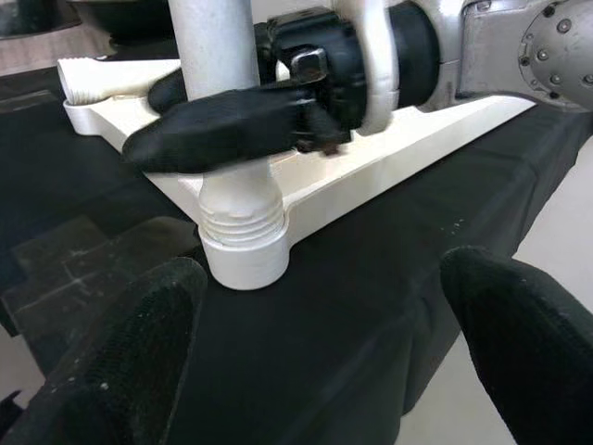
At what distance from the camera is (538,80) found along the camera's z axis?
156 mm

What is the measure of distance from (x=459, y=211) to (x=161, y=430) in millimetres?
260

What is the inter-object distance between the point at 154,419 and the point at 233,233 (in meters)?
0.136

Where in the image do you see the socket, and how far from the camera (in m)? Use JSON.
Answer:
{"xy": [246, 246], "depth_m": 0.202}

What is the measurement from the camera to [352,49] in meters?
0.142

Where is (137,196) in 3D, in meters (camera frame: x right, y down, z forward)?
(-0.125, -0.021, 0.292)

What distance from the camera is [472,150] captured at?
37.5cm

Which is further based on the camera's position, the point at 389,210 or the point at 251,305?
the point at 389,210

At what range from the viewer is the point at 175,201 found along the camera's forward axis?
0.278 m

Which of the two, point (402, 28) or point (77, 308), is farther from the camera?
point (77, 308)

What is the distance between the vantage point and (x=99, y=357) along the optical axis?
0.198 ft

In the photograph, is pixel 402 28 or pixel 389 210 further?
pixel 389 210

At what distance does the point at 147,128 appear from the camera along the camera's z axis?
0.135m

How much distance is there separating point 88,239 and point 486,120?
37.8cm

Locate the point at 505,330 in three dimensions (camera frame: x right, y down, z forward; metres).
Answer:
(0.042, 0.022, 0.076)

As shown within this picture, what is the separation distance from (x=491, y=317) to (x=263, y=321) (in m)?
0.135

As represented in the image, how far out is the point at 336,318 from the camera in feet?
0.661

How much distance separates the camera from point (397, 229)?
0.264m
